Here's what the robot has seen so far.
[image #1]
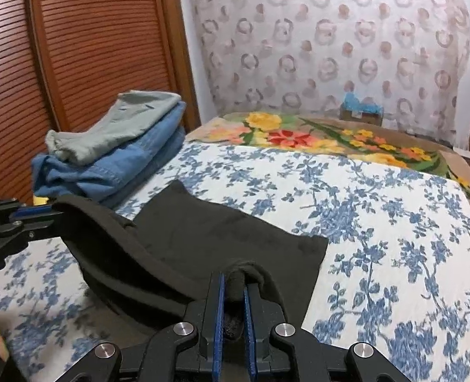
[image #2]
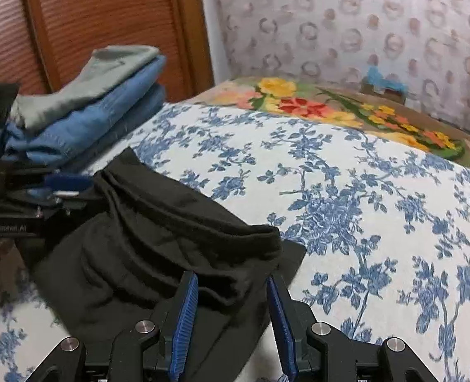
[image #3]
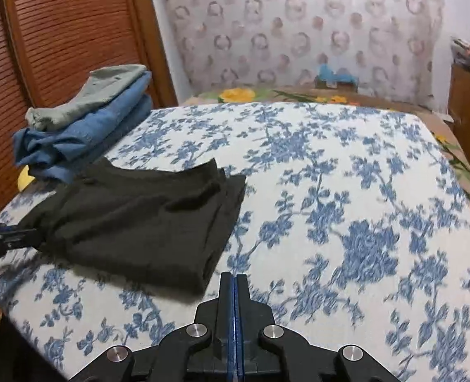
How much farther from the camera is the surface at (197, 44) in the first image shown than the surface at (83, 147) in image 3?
170.6cm.

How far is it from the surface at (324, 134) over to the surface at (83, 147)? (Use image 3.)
35.1cm.

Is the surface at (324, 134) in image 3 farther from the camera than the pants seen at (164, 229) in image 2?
Yes.

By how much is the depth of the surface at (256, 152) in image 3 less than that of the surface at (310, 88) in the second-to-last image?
90.7cm.

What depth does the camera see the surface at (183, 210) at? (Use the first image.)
29.6cm.

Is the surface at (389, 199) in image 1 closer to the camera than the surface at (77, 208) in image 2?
No.

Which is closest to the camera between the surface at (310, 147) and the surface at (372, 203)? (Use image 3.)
The surface at (372, 203).

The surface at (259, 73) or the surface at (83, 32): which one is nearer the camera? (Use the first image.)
The surface at (83, 32).

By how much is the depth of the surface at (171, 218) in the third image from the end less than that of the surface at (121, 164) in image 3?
6.4cm.

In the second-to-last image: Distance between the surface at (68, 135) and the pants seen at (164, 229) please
20.2cm.

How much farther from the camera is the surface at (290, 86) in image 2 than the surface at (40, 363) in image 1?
108.0cm.

